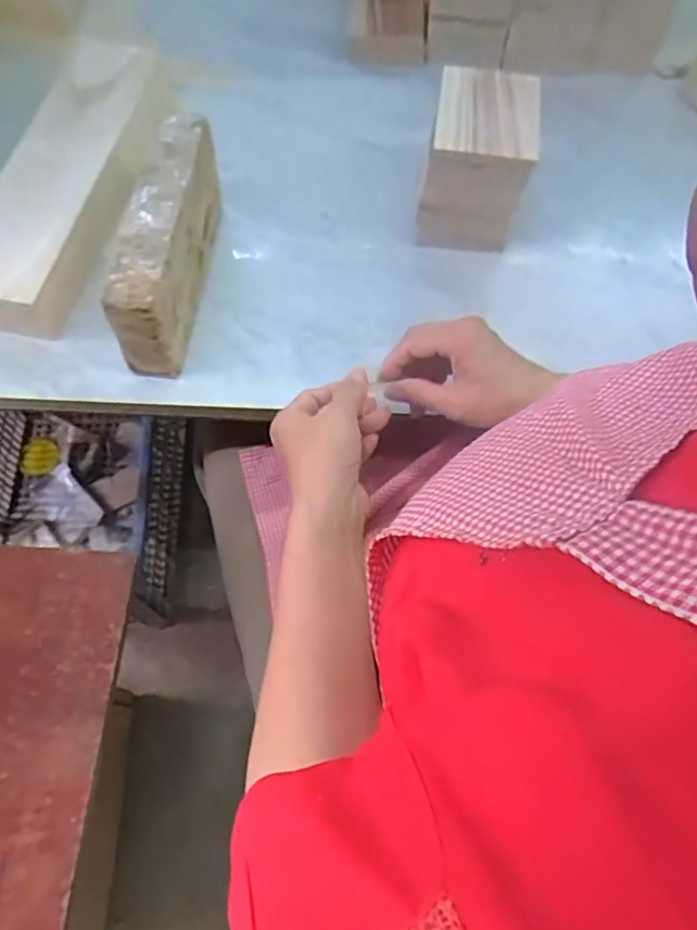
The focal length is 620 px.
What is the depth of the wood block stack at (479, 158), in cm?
58.1
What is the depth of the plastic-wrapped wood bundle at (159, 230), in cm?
53.4
